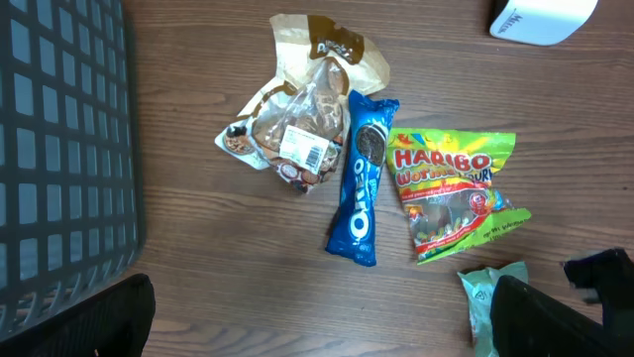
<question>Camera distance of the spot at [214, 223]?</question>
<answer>39.7cm</answer>
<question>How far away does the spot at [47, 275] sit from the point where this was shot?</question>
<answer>22.4cm</answer>
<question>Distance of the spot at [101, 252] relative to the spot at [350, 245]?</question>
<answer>24.0cm</answer>
